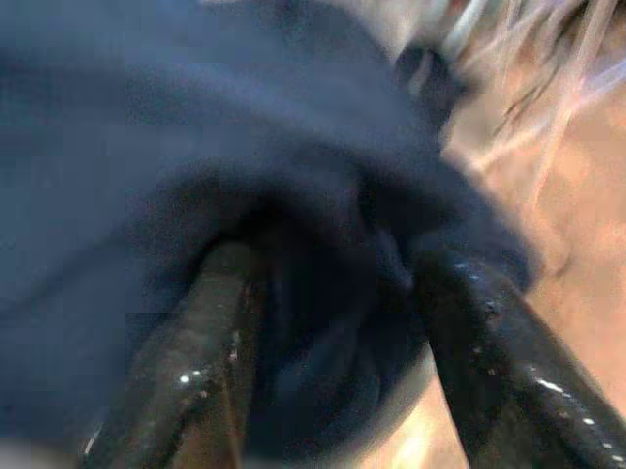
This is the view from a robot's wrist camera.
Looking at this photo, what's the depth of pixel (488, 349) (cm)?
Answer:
About 6.2 cm.
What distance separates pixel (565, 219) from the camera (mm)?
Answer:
893 mm or so.
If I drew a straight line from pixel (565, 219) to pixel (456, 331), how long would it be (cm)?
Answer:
Around 99.0 cm, point to point.
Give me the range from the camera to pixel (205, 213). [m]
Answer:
0.079 m from the camera.
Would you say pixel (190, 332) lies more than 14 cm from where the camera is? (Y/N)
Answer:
N
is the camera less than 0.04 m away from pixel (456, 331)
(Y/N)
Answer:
N
